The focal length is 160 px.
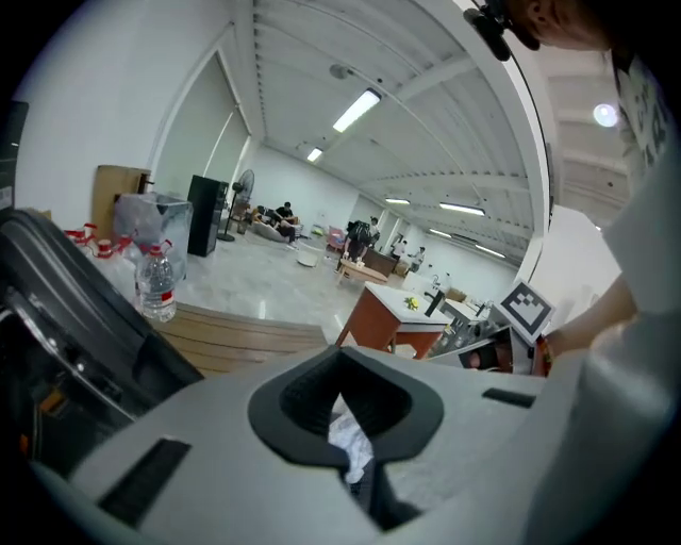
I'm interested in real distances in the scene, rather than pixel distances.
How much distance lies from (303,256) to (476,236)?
589.2cm

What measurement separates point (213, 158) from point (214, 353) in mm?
3392

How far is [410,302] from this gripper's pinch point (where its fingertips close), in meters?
1.035

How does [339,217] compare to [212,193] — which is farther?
[339,217]

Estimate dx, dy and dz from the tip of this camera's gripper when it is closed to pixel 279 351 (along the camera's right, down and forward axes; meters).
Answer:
(-0.399, 0.485, 0.862)

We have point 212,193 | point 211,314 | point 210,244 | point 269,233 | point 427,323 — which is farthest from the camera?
point 269,233

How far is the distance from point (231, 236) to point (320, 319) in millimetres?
2647

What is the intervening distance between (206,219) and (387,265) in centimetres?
414.4

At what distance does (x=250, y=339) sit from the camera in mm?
988

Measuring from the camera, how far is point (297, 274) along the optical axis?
272.6 centimetres

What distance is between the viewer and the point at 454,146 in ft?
5.770

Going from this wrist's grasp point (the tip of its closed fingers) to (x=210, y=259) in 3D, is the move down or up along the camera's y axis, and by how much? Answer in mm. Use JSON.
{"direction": "up", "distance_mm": 216}

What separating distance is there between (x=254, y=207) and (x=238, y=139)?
2.141 metres

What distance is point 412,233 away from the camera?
571.0cm

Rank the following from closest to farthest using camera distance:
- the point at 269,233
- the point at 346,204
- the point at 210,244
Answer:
the point at 210,244
the point at 269,233
the point at 346,204

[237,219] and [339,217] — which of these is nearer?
[237,219]

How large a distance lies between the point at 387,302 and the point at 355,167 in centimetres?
483.2

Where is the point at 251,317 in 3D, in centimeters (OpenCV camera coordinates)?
(-72.8, 39.5, 123.6)

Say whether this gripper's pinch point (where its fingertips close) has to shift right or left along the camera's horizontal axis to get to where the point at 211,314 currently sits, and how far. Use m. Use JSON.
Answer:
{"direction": "left", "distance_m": 0.990}

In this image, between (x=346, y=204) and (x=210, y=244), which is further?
(x=346, y=204)

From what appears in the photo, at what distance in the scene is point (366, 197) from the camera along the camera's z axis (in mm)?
5321

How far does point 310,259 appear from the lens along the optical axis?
3.241m

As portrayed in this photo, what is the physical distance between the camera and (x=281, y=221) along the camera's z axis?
411.5 centimetres

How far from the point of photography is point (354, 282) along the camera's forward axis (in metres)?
3.533

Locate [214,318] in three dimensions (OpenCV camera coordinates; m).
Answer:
(-0.931, 0.361, 1.014)

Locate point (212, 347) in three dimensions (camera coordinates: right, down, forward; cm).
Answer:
(-74.7, 45.6, 76.1)

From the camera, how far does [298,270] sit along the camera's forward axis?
2848mm
